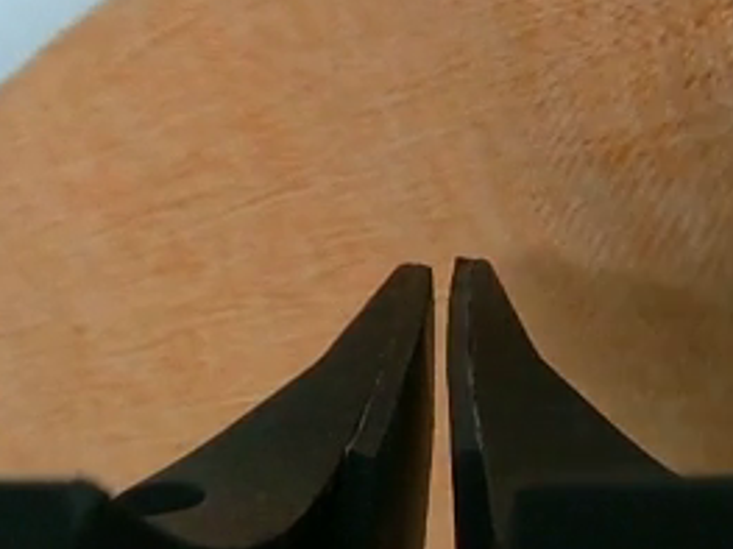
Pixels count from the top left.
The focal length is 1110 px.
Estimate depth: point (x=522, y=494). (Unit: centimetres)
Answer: approximately 3.5 cm
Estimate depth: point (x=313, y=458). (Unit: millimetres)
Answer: approximately 84 mm
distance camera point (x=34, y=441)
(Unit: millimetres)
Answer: approximately 320 mm
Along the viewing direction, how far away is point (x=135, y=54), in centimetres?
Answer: approximately 25.3 cm
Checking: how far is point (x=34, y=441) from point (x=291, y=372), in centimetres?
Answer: approximately 11.1 cm
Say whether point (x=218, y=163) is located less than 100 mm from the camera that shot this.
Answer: nope
